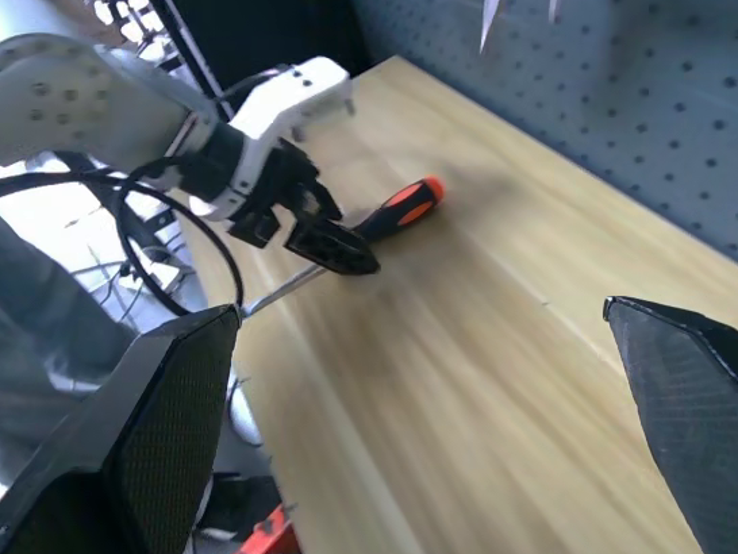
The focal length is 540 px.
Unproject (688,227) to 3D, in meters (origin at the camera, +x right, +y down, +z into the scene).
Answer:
(0.201, -0.031, 0.331)

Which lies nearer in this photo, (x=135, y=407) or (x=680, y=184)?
(x=135, y=407)

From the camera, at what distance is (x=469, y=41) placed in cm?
45.8

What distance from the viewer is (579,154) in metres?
0.398

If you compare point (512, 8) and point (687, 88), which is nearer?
point (687, 88)

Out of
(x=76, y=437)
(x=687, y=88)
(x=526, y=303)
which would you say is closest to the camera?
(x=76, y=437)

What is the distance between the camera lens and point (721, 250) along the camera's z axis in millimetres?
315

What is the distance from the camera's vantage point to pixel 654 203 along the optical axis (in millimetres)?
348

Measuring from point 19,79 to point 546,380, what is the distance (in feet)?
0.987

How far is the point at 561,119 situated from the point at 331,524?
0.320 meters

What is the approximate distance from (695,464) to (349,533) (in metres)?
0.235

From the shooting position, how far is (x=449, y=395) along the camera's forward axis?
30.9cm

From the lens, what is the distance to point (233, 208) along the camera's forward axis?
1.084 feet

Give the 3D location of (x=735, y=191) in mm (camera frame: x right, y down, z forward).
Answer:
(200, -47, 284)

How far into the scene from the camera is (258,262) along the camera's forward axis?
44.3 cm

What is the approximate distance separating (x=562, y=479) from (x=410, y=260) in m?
0.183

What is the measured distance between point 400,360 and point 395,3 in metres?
0.412

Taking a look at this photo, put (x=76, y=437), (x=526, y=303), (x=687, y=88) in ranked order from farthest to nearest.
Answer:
(x=526, y=303) → (x=687, y=88) → (x=76, y=437)

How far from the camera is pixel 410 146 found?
19.05 inches

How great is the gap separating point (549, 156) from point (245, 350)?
10.87 inches

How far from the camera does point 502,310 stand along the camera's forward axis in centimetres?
33.6

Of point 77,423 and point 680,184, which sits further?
point 680,184

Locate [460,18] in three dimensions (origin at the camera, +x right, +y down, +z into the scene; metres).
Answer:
(0.078, -0.223, 0.453)
